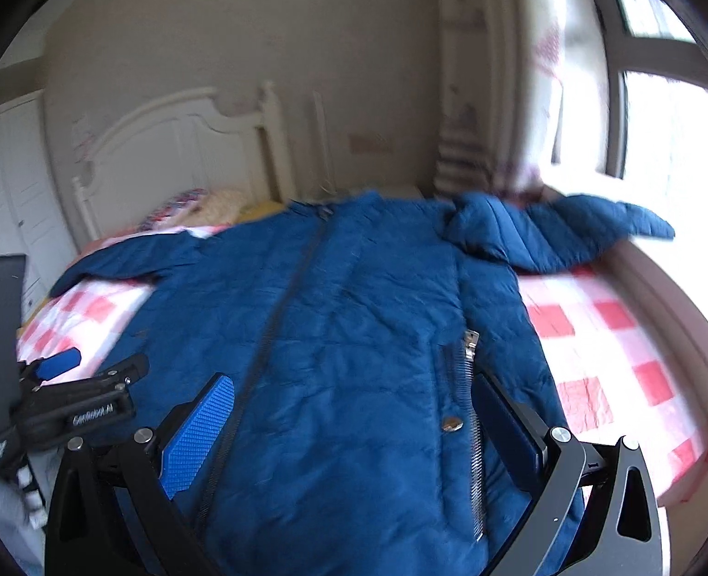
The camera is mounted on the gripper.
<question>Along the viewing direction, how far away is the curtain seen at (481, 106) in mm? Number only.</question>
<answer>707</answer>
<question>Along the viewing direction, how far away is the point at (503, 148) in mm? Number only.</question>
<answer>509</answer>
<question>Along the viewing direction, how far away is the point at (194, 135) in mm? Number only.</question>
<answer>1052</answer>
<question>Along the viewing direction, how far away is the point at (279, 533) in mm? Number only.</question>
<answer>116</answer>
<question>Along the viewing direction, how far away is the point at (457, 489) in mm? Number only.</question>
<answer>137</answer>
<question>Along the viewing direction, how far away is the point at (501, 339) in mm? Number only.</question>
<answer>231</answer>
<question>ok so the point at (493, 429) and the point at (157, 279), which one is further away from the camera in this shot</question>
<answer>point at (157, 279)</answer>
<question>What's the 3D distance the point at (157, 279) to the curtain seen at (481, 106) in mm? Number only.</question>
<answer>998</answer>
